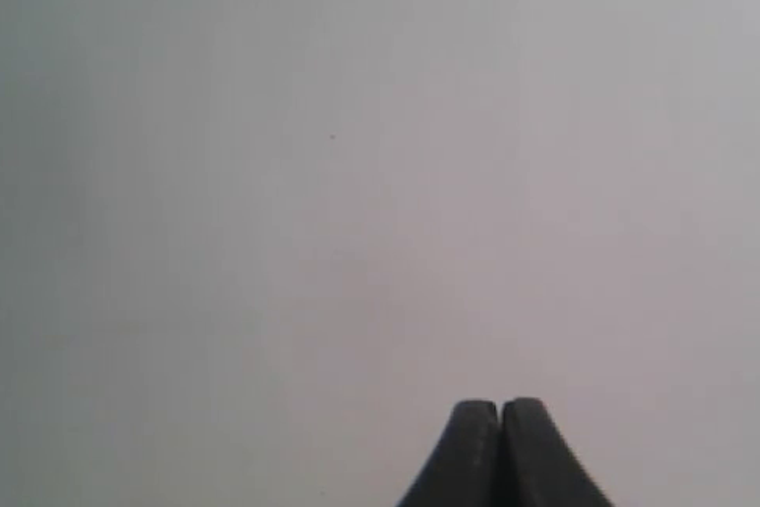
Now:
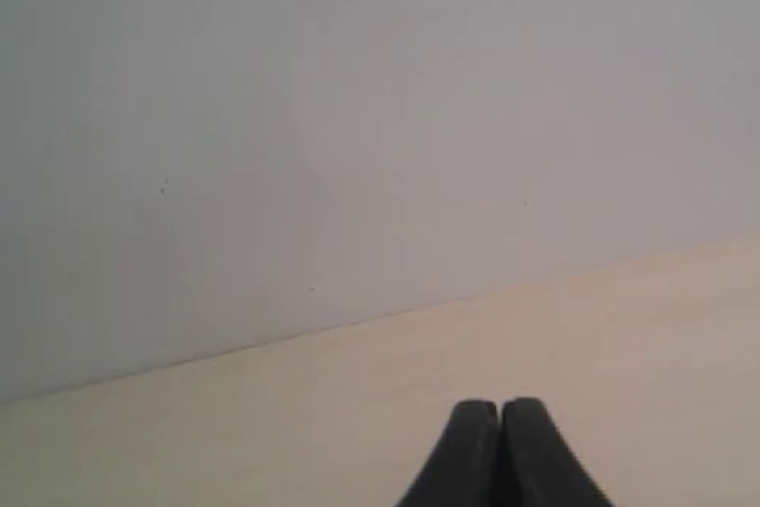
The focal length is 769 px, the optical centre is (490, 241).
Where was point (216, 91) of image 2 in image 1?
[379, 435]
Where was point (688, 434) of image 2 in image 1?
out of view
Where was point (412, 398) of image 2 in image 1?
out of view
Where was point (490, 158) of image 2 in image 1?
out of view
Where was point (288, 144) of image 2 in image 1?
hidden
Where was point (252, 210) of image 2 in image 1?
out of view
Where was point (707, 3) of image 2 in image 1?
out of view
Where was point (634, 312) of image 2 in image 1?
out of view
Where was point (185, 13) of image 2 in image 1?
[368, 377]
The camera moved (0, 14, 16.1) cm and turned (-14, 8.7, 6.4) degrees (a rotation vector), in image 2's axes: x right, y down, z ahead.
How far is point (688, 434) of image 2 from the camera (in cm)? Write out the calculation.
In image 1: out of view, so can't triangulate
Depth by eye ≈ 47.9 cm
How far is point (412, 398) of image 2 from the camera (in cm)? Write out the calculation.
In image 1: out of view, so can't triangulate
Depth by eye ≈ 58.0 cm
